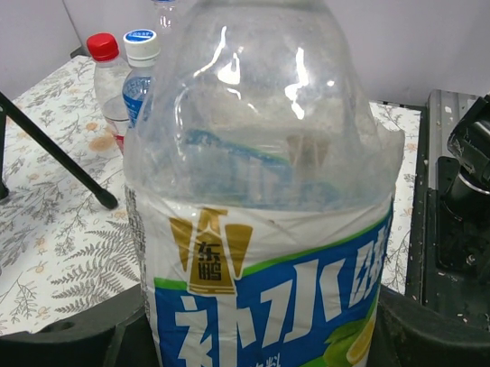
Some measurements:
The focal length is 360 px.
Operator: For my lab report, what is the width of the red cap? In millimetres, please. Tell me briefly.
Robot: Roughly 30 mm.
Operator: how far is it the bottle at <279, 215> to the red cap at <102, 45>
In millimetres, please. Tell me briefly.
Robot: About 411 mm.
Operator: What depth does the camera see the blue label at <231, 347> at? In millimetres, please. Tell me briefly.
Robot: About 76 mm from the camera.
